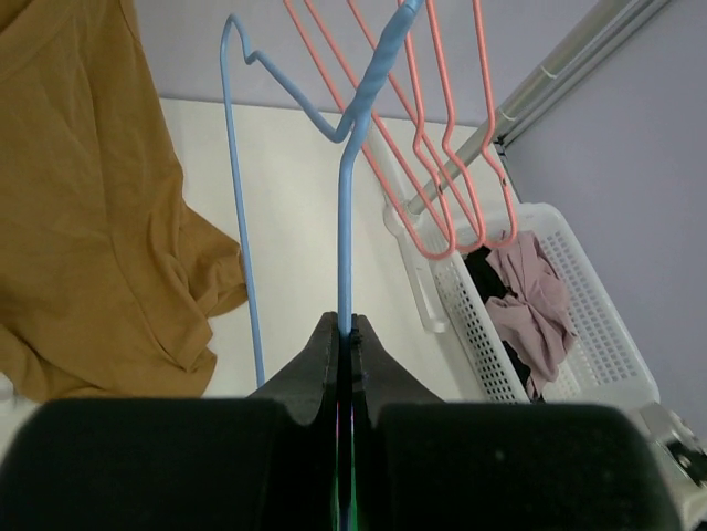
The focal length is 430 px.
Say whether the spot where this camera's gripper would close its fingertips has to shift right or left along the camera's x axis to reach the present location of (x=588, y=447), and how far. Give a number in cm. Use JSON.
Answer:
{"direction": "right", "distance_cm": 1.9}

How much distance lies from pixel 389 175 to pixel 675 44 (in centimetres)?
48.8

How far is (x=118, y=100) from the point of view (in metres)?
0.378

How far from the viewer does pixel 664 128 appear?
0.691m

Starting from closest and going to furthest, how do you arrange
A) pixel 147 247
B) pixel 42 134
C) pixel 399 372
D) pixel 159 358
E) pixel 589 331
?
pixel 399 372 < pixel 42 134 < pixel 159 358 < pixel 147 247 < pixel 589 331

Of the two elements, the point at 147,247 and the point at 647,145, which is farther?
the point at 647,145

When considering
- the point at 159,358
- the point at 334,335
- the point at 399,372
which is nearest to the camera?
the point at 399,372

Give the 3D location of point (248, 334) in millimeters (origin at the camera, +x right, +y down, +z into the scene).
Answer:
(-127, 77, 512)

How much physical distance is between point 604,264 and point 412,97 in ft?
1.542

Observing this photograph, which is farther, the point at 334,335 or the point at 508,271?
the point at 508,271

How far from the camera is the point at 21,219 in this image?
32.3 cm

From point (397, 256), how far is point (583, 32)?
36.4 cm

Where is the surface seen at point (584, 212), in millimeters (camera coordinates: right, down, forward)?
(442, -109, 823)

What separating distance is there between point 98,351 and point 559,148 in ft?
2.806

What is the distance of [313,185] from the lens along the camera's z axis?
64.6cm

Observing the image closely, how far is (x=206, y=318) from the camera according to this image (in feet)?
1.548

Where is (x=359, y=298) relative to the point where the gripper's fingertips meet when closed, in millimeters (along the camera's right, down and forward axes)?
(8, 20, 451)

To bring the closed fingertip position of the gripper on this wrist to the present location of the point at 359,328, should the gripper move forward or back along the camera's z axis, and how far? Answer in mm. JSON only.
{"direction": "back", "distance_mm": 21}

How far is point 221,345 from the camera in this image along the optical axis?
0.493 meters

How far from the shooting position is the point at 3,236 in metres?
0.314

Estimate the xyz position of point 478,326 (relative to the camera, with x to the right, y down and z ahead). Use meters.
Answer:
(0.164, 0.076, 0.572)

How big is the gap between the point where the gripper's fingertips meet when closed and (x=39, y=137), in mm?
294

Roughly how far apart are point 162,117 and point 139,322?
213mm

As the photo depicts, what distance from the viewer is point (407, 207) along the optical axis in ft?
2.138

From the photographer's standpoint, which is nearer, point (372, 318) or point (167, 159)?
point (167, 159)

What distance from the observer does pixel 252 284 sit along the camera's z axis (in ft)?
1.715

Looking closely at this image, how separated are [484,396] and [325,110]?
1.693 ft
